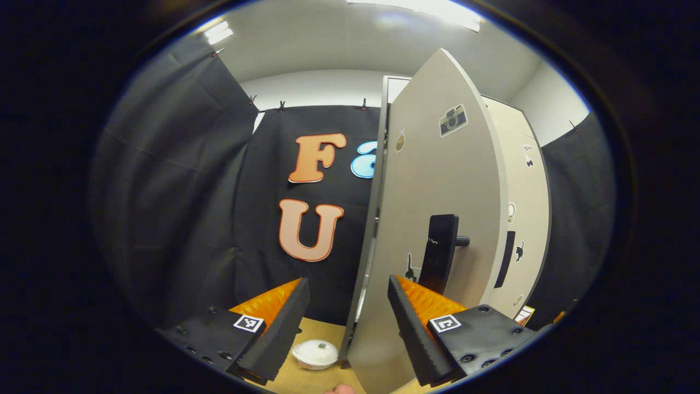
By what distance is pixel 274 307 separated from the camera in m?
0.086

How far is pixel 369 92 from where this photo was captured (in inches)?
52.57

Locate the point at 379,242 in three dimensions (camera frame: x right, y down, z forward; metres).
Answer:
(0.057, 0.093, 0.321)

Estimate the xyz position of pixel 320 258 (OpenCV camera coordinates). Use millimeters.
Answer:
(-136, 315, 765)

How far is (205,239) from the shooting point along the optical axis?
0.542 metres

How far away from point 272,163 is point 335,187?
1.272ft

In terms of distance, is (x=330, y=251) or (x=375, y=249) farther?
(x=330, y=251)

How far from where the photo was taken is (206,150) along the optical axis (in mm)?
536

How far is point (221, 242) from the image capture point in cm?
63.0

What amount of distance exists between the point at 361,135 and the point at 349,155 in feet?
0.495

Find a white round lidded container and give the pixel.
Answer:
[314, 354]

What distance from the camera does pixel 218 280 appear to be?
55.7cm

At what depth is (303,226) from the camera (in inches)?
31.25

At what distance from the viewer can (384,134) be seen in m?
0.370

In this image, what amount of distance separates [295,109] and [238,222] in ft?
2.804

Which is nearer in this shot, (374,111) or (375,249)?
(375,249)

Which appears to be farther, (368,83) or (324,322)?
(368,83)

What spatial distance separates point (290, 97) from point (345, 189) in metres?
1.202
